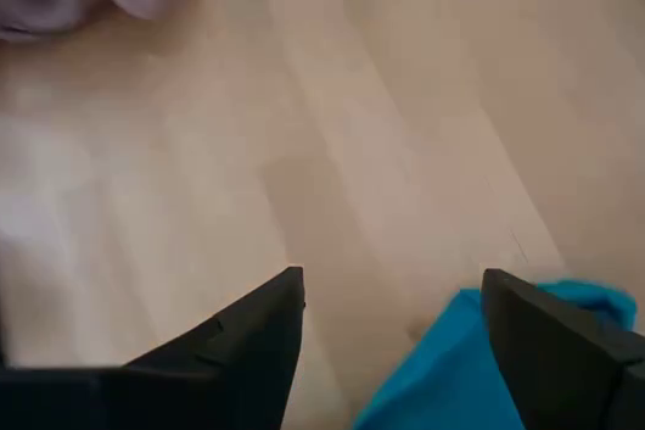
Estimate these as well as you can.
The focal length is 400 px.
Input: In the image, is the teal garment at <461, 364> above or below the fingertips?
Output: Below
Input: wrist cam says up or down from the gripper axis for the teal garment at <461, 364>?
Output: Down
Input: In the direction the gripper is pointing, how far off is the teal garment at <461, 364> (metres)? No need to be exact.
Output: Around 0.08 metres
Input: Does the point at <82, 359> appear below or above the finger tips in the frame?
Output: Below
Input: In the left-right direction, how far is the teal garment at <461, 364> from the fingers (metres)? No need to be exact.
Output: Right 0.04 metres
